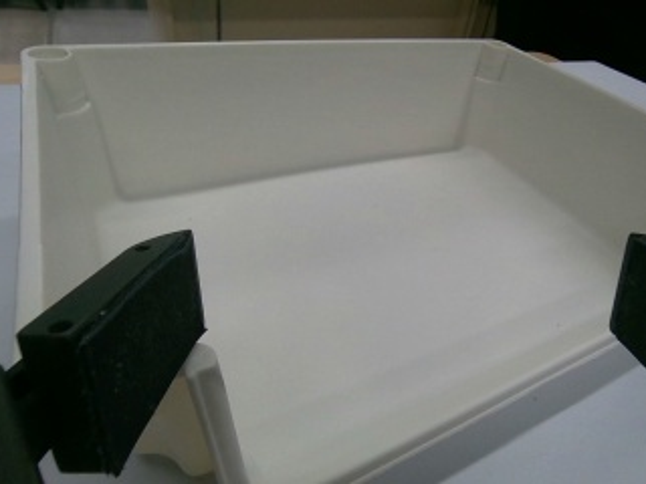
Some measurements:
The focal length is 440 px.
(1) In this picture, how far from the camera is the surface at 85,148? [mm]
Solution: ~228 millimetres
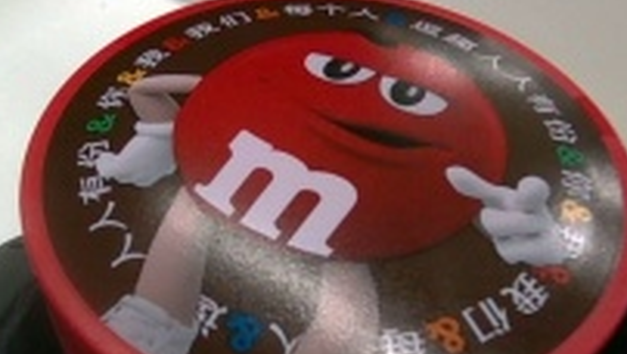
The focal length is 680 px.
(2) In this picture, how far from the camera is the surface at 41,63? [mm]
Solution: ~270 millimetres
